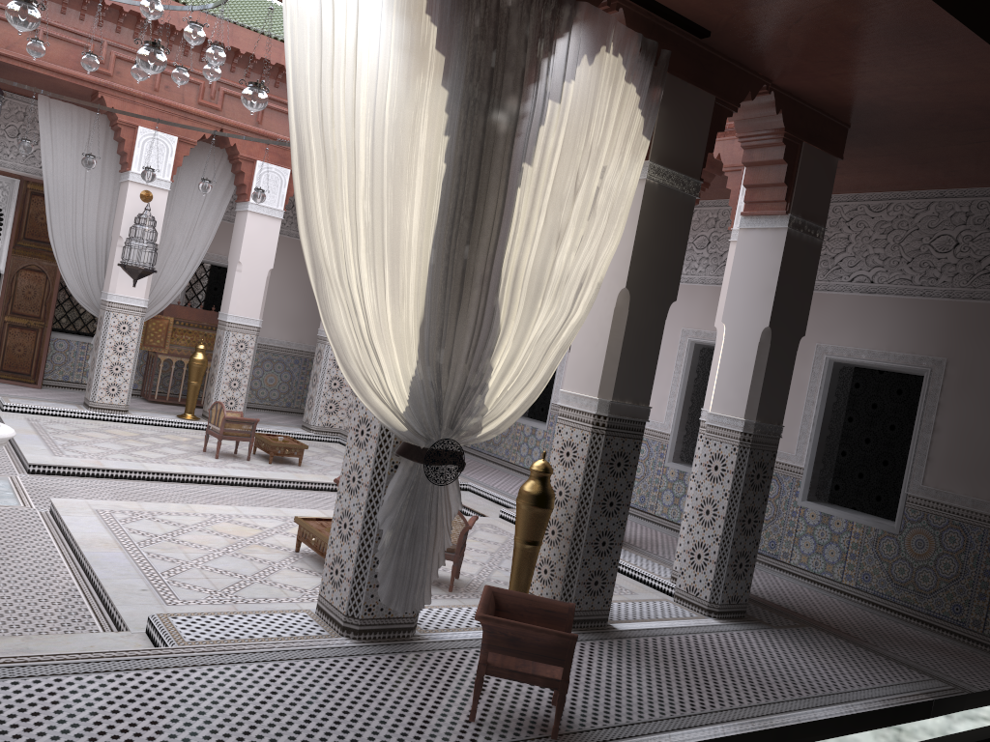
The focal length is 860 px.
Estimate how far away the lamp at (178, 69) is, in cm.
389.4
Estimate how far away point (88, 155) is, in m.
4.64
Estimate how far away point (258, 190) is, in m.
4.75
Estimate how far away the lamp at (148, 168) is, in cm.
477.5
